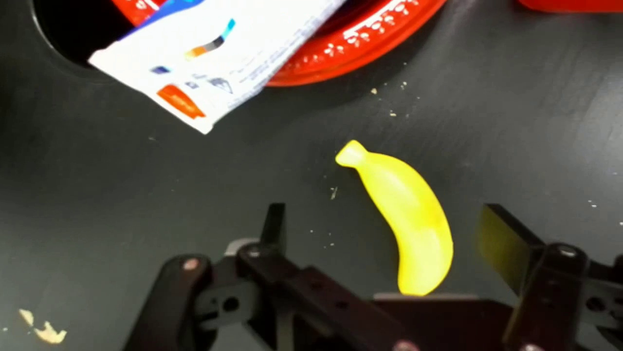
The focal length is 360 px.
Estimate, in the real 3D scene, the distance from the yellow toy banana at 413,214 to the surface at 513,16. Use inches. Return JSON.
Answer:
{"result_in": 4.4}
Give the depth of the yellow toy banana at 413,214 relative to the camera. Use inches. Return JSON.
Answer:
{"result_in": 7.4}
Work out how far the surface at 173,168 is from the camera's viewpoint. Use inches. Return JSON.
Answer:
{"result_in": 9.0}
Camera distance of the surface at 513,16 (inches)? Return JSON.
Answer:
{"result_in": 7.0}
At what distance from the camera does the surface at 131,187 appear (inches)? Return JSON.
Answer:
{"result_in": 9.3}
